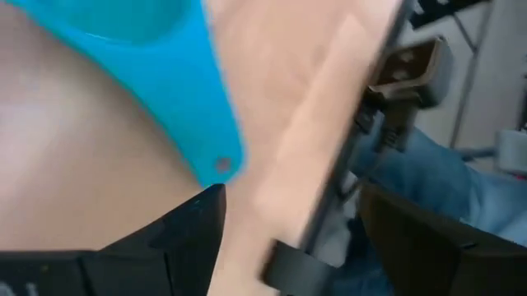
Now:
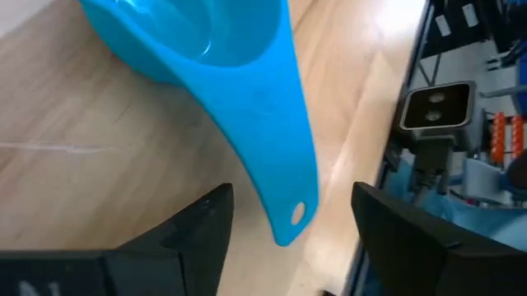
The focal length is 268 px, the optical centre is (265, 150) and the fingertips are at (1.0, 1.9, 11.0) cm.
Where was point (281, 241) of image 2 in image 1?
[204, 180]
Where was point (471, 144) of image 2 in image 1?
[436, 99]
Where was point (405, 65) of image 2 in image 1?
[384, 26]
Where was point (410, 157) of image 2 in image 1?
[379, 118]
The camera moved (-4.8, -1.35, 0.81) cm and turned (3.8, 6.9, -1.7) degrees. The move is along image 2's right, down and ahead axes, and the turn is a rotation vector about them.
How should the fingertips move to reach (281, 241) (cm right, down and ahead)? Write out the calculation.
In image 1: (204, 180)
Lens distortion: small
With the camera's turn undone = (204, 180) rotated by (-3.8, -6.9, 1.7) degrees = (167, 197)
Parallax in x = 167 - 281 = -114 px
Pixels from centre = 167 - 265 = -98 px
Depth = (focal length × move right - pixels from centre × move ahead) / parallax = (268 × (-4.8) - (-98) × 0.81) / (-114) = (-1286.4 - (-79.38)) / (-114) = -1207.02 / (-114) = 10.6 cm
Right of the camera = (x - centre x) × depth / focal length = (281 - 265) × 10.6 / 268 = 0.6 cm
Down from the camera = (y - centre y) × depth / focal length = (241 - 150) × 10.6 / 268 = 3.6 cm
From the fingertips = (right, down, depth) - fingertips = (0.6, 3.6, 10.6) - (1.0, 1.9, 11.0) = (-0.4, 1.7, -0.4) cm
Would the fingertips close on that exact spot? maybe
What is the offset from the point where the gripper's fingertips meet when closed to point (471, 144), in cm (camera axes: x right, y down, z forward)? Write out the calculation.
In image 1: (436, 99)
Lens distortion: small
With the camera's turn undone = (436, 99) rotated by (-3.8, -6.9, 1.7) degrees = (393, 124)
Parallax in x = 393 - 471 = -78 px
Pixels from centre = 393 - 265 = 128 px
Depth = (focal length × move right - pixels from centre × move ahead) / parallax = (268 × (-4.8) - 128 × 0.81) / (-78) = (-1286.4 - 103.68) / (-78) = -1390.08 / (-78) = 17.8 cm
Right of the camera ≈ 13.9 cm
Down from the camera ≈ -0.4 cm
From the fingertips = (right, down, depth) - fingertips = (13.9, -0.4, 17.8) - (1.0, 1.9, 11.0) = (12.9, -2.3, 6.8) cm
Would the fingertips close on that exact spot? no
